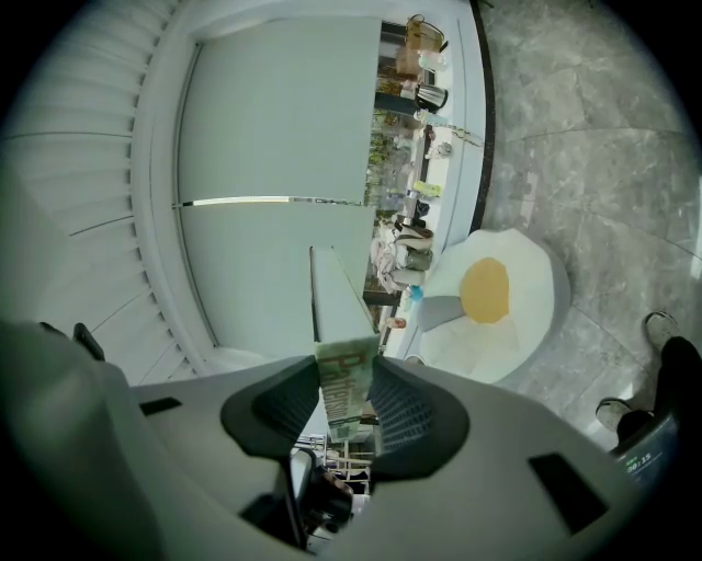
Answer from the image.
the book at <342, 384> vs the surface at <315, 176>, which is further away surface at <315, 176>
distance from camera to the surface at <251, 153>? Answer in meters. Roughly is fine. Just the number. 0.95
Find the depth of the surface at <378, 196>. Answer in meters. Roughly is fine. Just the number. 1.50
Give me the range from the camera to the surface at <200, 248>. Answer in meters. Roughly is fine. Just the number. 1.23
Estimate, in the real 3D scene, the distance from the book at <342, 384> to the surface at <396, 174>. Answer in meters. Roughly is fine. Just the number. 1.73
distance camera the surface at <396, 174>
Answer in meters. Roughly is fine. Just the number. 1.39
